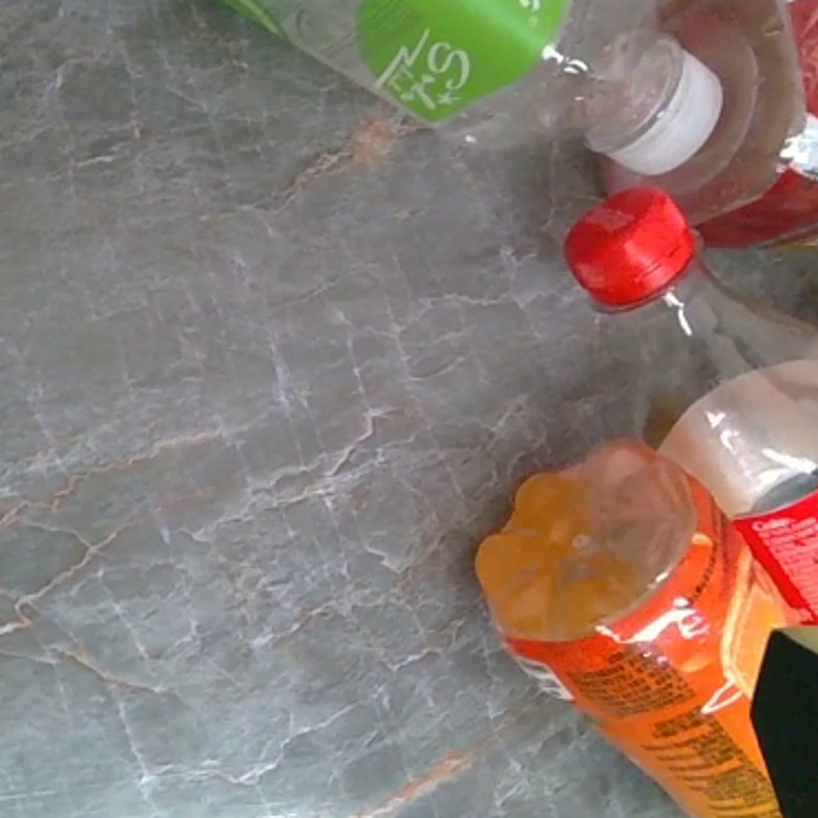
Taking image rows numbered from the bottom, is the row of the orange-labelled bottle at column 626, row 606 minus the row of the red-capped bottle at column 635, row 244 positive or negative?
negative
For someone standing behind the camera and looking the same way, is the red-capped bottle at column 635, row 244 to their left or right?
right
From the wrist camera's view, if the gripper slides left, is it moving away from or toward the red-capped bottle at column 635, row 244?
away from
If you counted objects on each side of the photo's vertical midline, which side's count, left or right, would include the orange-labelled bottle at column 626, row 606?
right
